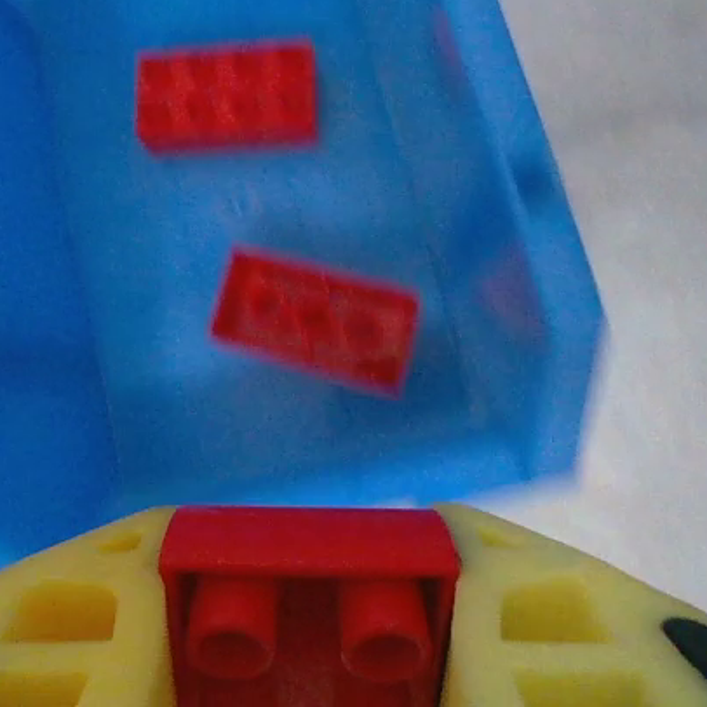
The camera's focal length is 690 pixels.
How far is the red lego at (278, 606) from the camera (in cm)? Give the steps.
Actual span ≈ 2.8 cm
Opposite edges: (168, 606), (451, 606)
Span in the image = 451 - 168 = 283 px
Distance from the camera = focal length × actual span / span in the image = 690 × 2.8 / 283 = 6.8 cm
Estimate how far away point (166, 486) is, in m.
0.239
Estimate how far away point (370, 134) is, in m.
0.249
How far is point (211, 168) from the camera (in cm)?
25.5
